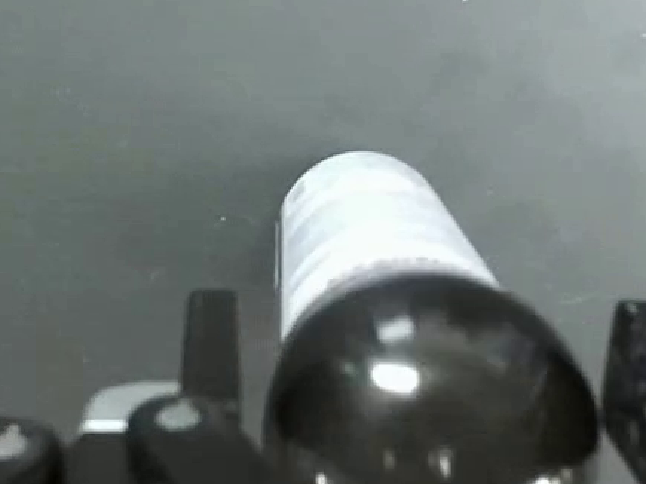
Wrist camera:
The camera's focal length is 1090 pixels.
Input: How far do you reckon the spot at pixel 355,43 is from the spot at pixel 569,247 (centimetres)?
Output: 9.4 cm
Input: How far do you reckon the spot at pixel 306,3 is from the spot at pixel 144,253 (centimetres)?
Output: 9.4 cm
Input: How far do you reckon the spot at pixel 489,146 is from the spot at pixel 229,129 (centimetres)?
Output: 8.1 cm
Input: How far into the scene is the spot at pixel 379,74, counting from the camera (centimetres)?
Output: 33.7 cm
